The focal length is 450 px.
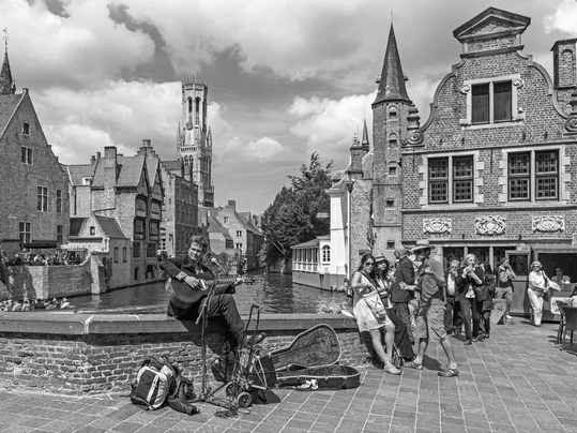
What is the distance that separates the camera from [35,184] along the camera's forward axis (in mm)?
38254

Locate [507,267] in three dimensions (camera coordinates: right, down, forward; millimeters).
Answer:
(6488, 1505, 13471)

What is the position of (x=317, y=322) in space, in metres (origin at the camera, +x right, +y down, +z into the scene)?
(0.44, 1.62, 6.95)

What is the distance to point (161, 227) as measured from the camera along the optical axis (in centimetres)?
6141

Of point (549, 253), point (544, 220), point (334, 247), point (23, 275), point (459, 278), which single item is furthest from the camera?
point (334, 247)

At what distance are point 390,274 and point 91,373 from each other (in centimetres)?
707

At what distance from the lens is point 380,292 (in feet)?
24.0

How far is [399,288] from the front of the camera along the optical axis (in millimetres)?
8018

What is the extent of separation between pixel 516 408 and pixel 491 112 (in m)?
16.6

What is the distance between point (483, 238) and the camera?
761 inches

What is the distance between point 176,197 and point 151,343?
59866mm

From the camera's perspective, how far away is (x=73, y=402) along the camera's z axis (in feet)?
17.3

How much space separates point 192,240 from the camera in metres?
5.85

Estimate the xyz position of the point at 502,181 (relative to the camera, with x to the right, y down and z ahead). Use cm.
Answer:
(897, -146, 1908)

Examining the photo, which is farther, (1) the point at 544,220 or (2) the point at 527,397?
(1) the point at 544,220

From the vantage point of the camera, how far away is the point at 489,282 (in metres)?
11.9

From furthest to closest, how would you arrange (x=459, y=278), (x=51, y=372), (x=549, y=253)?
(x=549, y=253) → (x=459, y=278) → (x=51, y=372)

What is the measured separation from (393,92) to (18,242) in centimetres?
3105

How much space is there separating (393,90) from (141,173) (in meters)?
30.4

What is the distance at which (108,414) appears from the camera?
4.92 meters

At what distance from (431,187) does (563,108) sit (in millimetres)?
5986

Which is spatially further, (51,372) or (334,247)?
(334,247)

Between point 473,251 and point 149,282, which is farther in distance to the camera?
point 149,282
